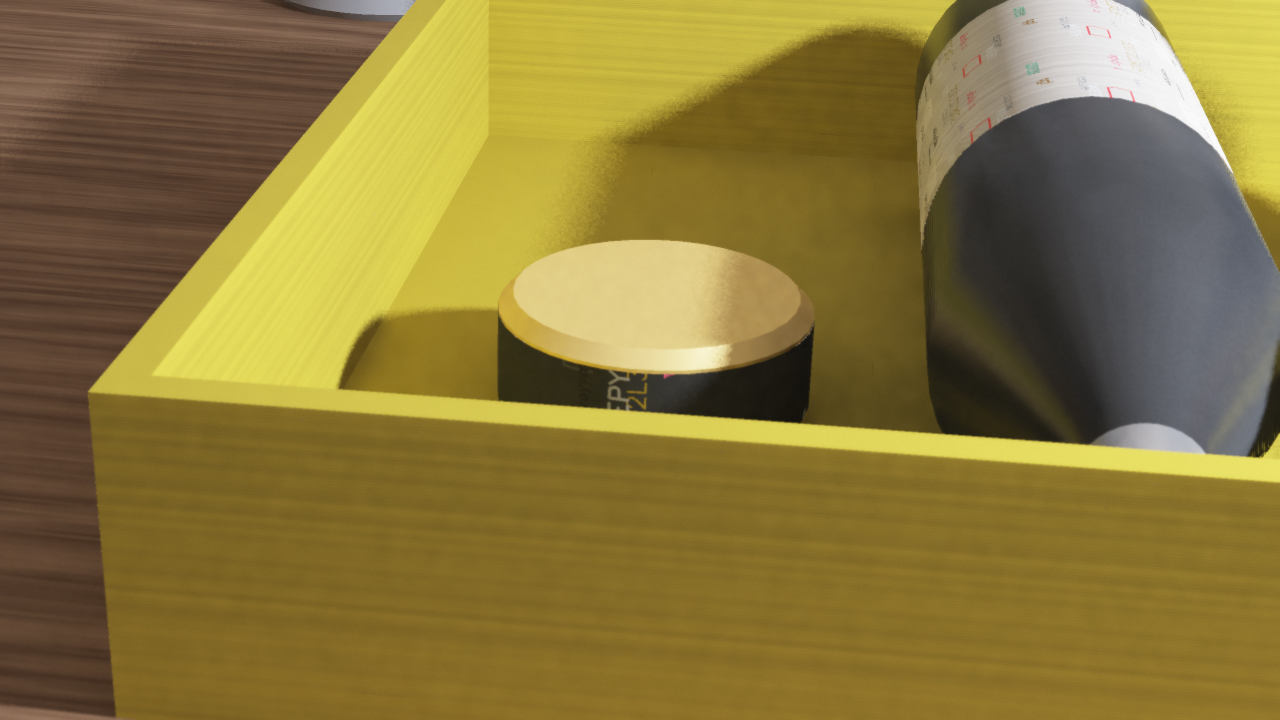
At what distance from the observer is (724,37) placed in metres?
0.76

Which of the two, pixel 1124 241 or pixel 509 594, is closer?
pixel 509 594

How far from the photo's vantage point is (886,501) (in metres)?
0.39

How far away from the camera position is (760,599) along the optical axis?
1.320ft

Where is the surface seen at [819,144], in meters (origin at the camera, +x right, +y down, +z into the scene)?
(0.067, -0.080, 0.771)

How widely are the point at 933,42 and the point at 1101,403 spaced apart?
0.27 metres

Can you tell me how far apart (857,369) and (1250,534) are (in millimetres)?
219

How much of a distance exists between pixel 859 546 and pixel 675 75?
398 mm

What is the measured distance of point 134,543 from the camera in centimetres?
41.3

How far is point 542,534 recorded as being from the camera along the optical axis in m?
0.40

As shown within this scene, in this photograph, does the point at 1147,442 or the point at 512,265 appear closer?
the point at 1147,442

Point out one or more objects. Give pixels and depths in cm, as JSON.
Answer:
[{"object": "bottle", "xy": [1086, 239], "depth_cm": 47.1}]

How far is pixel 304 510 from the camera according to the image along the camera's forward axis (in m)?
0.41

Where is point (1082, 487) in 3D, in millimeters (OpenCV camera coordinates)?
(82, 24, 385)

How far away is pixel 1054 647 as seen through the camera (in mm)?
400

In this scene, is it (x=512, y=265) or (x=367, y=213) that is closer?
(x=367, y=213)

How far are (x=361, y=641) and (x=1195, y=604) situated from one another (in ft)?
0.54

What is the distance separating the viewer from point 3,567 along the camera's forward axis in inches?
19.10
